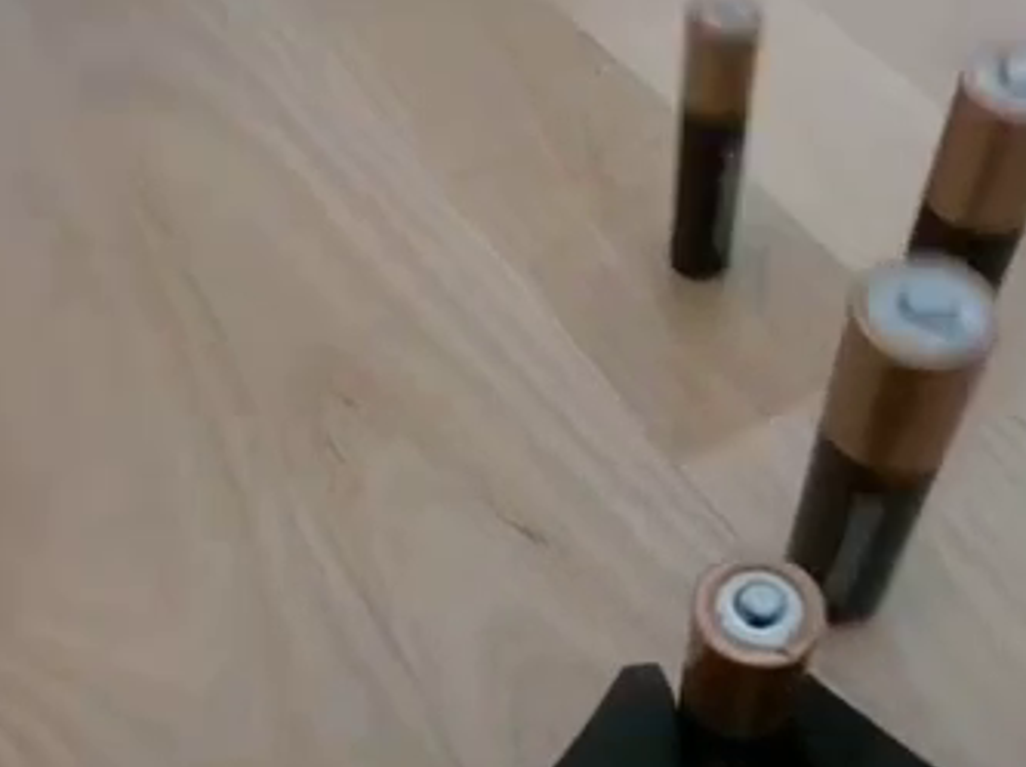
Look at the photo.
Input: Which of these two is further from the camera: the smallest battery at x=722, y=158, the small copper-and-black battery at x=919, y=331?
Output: the smallest battery
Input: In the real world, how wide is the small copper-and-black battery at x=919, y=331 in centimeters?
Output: 1.2cm
